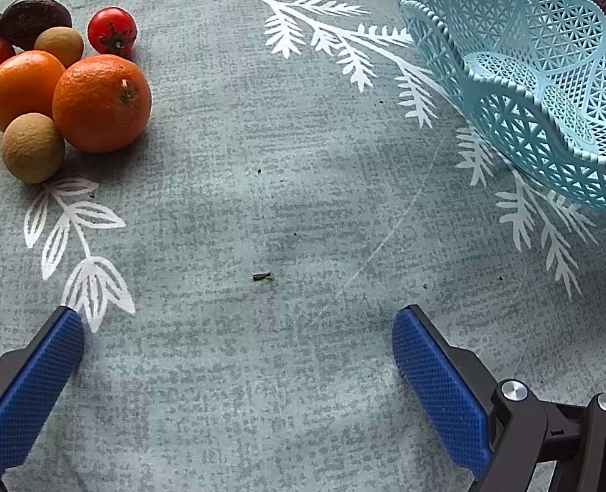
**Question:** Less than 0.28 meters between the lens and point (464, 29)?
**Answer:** yes

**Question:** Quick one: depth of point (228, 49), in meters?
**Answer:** 0.171 meters

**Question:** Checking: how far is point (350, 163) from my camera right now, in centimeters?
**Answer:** 14.5 centimeters

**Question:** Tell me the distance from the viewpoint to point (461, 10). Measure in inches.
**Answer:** 7.8 inches

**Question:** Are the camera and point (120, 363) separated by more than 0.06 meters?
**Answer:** yes

